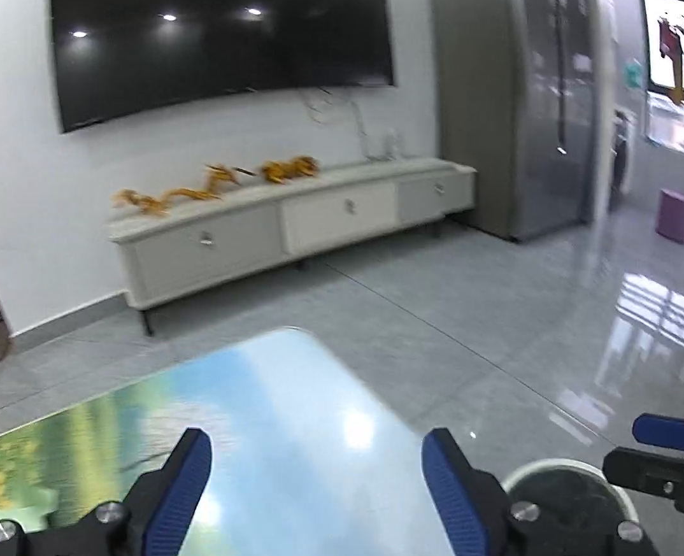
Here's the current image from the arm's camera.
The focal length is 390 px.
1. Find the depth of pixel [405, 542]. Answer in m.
0.24
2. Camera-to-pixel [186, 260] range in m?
1.37
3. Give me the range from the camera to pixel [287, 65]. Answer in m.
1.56
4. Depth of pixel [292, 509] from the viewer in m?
0.27
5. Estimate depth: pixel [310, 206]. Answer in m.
1.61
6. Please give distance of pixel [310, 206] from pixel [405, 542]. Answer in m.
1.47
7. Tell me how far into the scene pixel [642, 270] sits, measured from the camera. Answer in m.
1.82
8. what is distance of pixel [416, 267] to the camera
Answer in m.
1.81
